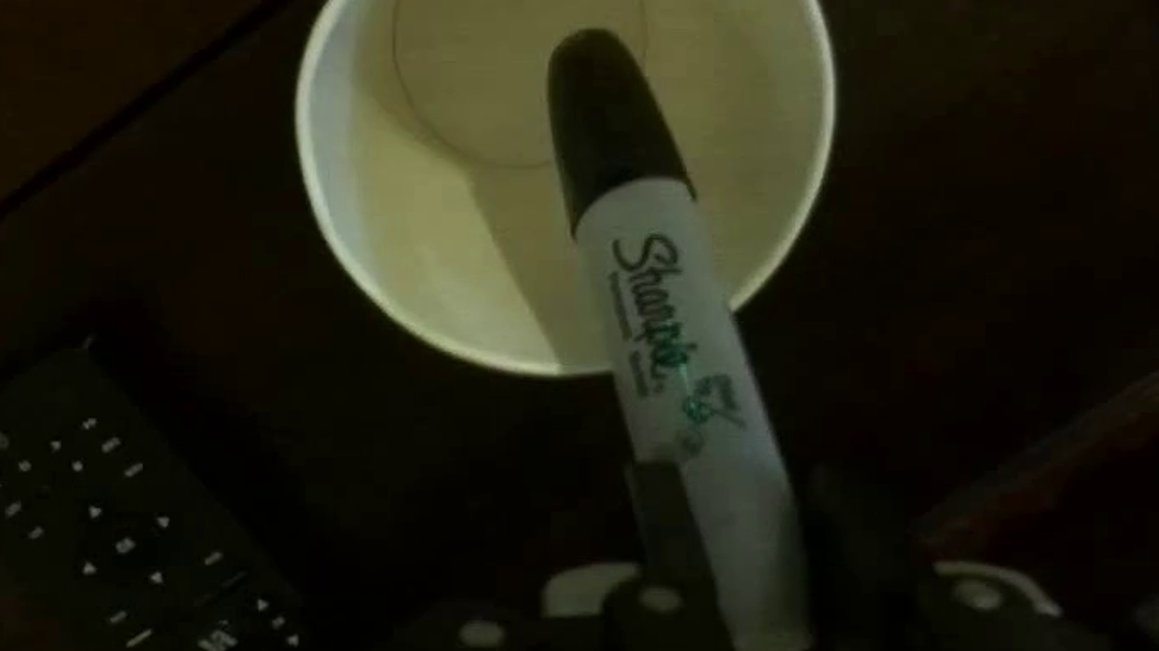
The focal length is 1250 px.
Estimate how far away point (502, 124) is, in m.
0.299
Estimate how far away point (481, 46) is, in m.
0.292
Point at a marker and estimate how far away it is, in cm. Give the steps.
Location: (694, 408)
Endpoints: (613, 370), (735, 329)
Span in the image = √((735 − 613)² + (370 − 329)²) = 129 px
True span ≈ 2.0 cm
Depth = focal length × true span / span in the image = 1250 × 2.0 / 129 = 19.4 cm
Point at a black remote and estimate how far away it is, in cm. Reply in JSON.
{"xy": [58, 468], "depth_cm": 31.1}
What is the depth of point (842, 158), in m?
0.329
